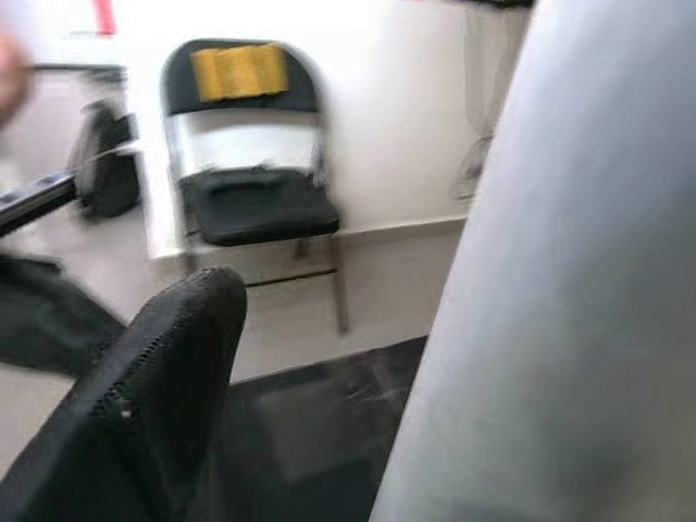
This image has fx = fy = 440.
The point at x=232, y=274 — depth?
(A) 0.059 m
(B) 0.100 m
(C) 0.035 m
B
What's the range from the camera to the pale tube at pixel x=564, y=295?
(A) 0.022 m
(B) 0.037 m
B
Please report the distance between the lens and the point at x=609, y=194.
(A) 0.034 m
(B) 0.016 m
A
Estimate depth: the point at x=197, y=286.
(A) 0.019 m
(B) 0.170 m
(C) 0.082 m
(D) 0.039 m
C
